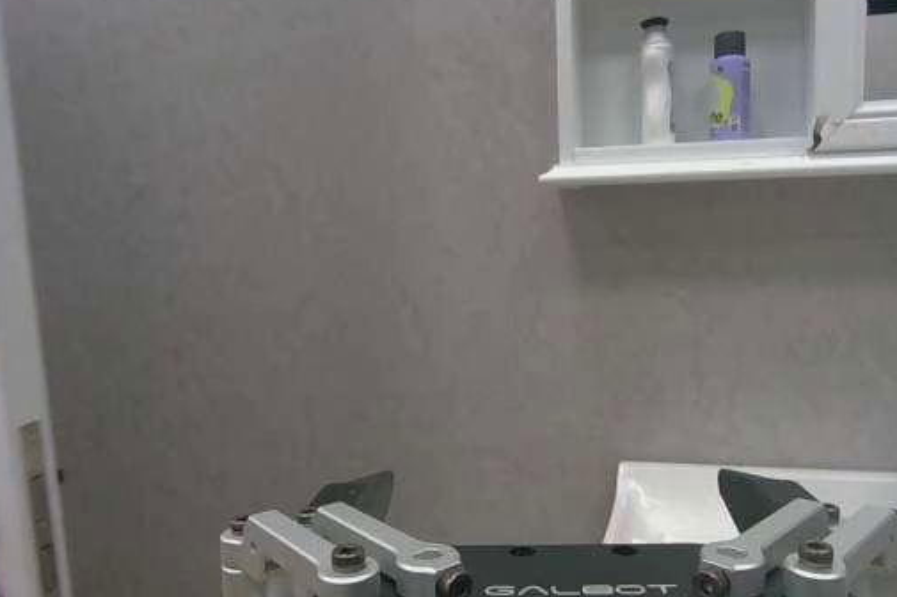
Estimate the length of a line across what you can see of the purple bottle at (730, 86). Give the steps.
Physical span ≈ 11.9 cm
Opposite edges: (730, 31), (730, 139)
Span in the image = 139 - 31 = 108 px
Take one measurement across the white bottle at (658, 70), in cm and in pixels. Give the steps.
Physical span ≈ 14.5 cm
Opposite edges: (658, 16), (658, 143)
Span in the image = 143 - 16 = 127 px
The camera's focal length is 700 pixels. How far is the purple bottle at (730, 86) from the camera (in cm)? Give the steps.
Distance from the camera = focal length * physical span / span in the image = 700 * 11.9 / 108 = 77.1 cm
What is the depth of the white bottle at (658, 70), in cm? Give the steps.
Distance from the camera = focal length * physical span / span in the image = 700 * 14.5 / 127 = 79.9 cm
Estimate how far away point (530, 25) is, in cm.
88.0
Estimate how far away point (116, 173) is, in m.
1.06
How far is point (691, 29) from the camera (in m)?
0.84
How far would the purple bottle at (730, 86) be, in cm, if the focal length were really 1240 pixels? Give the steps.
Distance from the camera = focal length * physical span / span in the image = 1240 * 11.9 / 108 = 136.6 cm
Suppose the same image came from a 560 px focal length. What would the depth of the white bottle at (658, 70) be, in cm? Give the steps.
Distance from the camera = focal length * physical span / span in the image = 560 * 14.5 / 127 = 63.9 cm
